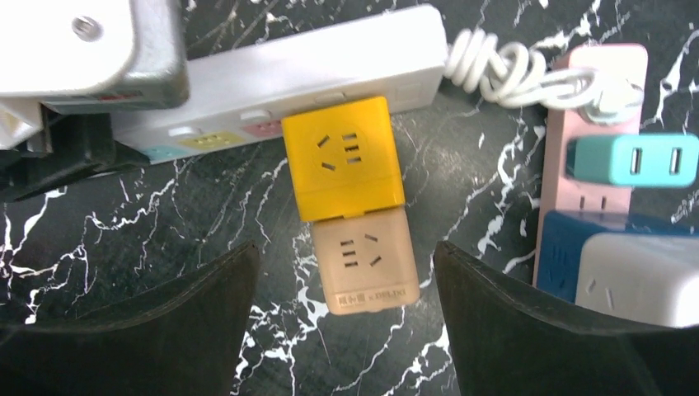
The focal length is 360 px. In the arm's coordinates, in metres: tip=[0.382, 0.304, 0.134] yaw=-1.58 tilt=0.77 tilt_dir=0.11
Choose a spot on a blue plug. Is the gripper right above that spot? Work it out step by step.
Blue plug: at (651, 160)
Where the gripper would land: (356, 224)
Offset right in the picture ≈ 0.144 m
Offset up in the picture ≈ 0.035 m
Picture right, in the arm's axes = (cos(yaw), sin(yaw)) = (cos(-1.58), sin(-1.58)) = (-0.009, -1.000)
Picture up, in the arm's axes = (-sin(yaw), cos(yaw)) = (1.000, -0.009)
Move = offset right × picture right + offset up × picture up = 0.144 × (-0.009, -1.000) + 0.035 × (1.000, -0.009) = (0.034, -0.144) m
New position = tip + move = (0.382, 0.304) + (0.034, -0.144) = (0.416, 0.160) m
Length of the move = √(0.034² + (-0.144)²) = 0.148 m
Lined up (within 0.02 m)? 0.148 ≥ 0.02, so no
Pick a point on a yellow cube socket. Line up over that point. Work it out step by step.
Yellow cube socket: at (338, 138)
Where the gripper would land: (356, 224)
Offset right in the picture ≈ -0.009 m
Offset up in the picture ≈ 0.047 m
Picture right, in the arm's axes = (cos(yaw), sin(yaw)) = (cos(-1.58), sin(-1.58)) = (-0.009, -1.000)
Picture up, in the arm's axes = (-sin(yaw), cos(yaw)) = (1.000, -0.009)
Move = offset right × picture right + offset up × picture up = -0.009 × (-0.009, -1.000) + 0.047 × (1.000, -0.009) = (0.047, 0.009) m
New position = tip + move = (0.382, 0.304) + (0.047, 0.009) = (0.429, 0.313) m
Length of the move = √(0.047² + 0.009²) = 0.048 m
Already lined up (within 0.02 m)? 0.048 ≥ 0.02, so no
